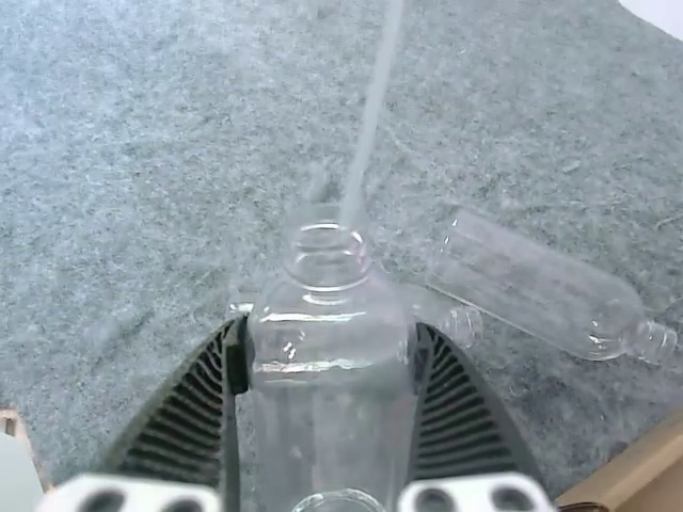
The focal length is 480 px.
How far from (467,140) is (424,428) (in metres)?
0.237

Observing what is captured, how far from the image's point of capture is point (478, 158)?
29.3 cm

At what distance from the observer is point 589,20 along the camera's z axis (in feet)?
1.194

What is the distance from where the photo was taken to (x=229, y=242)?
0.259 m

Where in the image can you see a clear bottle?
(326, 353)

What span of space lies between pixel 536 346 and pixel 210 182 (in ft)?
0.646

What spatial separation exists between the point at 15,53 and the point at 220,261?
0.790 feet

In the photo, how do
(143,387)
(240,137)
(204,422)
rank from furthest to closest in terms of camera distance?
(240,137), (143,387), (204,422)

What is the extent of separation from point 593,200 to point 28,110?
1.159 ft

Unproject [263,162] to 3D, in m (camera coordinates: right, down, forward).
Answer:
(-0.053, -0.056, 0.288)

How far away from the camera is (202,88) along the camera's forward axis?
0.320 meters

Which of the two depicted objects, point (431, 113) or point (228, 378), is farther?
point (431, 113)

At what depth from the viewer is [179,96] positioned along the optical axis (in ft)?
1.037

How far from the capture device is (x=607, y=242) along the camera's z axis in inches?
10.30

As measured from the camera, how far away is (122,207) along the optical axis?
270 millimetres

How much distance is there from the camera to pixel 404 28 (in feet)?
1.173

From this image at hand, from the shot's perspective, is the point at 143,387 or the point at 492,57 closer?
the point at 143,387

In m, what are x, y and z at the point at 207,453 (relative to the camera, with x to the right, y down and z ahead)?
(-0.026, 0.036, 0.088)
